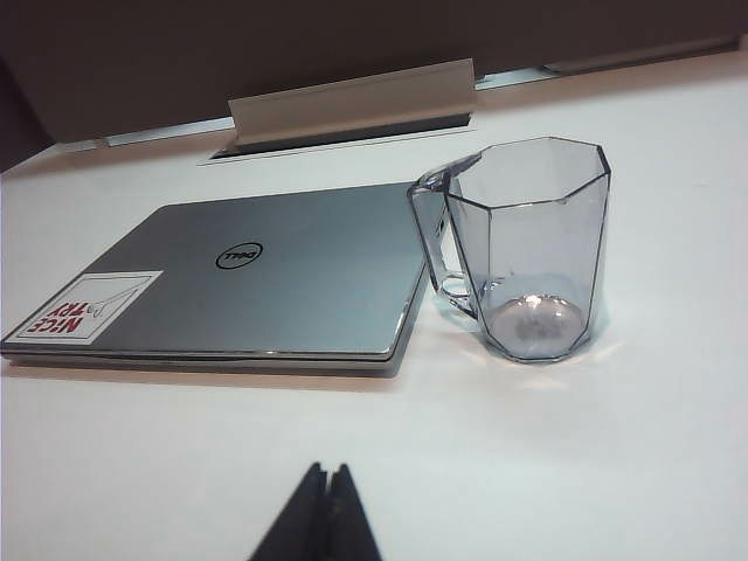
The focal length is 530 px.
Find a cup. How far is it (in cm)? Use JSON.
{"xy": [532, 251], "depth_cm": 25.2}
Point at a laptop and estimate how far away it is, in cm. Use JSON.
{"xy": [257, 274], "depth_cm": 40.5}
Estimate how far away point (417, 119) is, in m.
0.704
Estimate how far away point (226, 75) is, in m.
0.810
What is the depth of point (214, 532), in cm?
25.0
